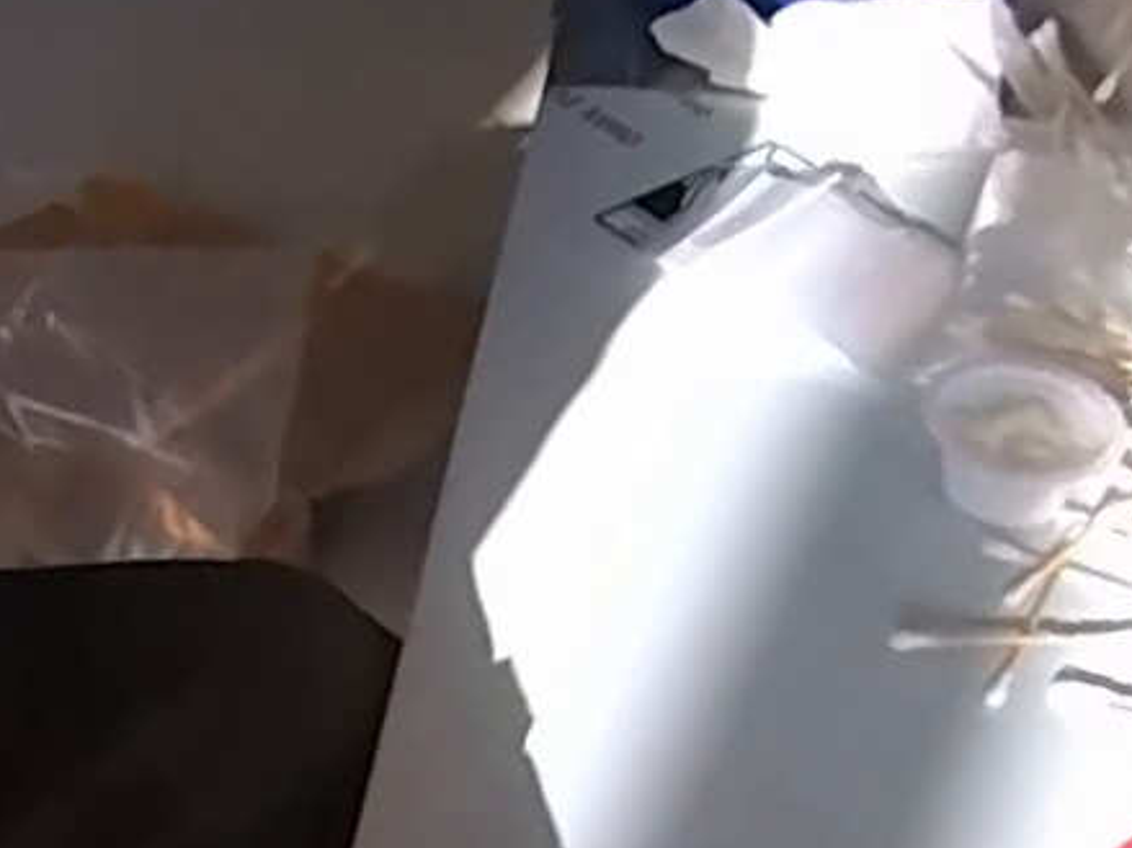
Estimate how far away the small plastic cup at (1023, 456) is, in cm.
47.8
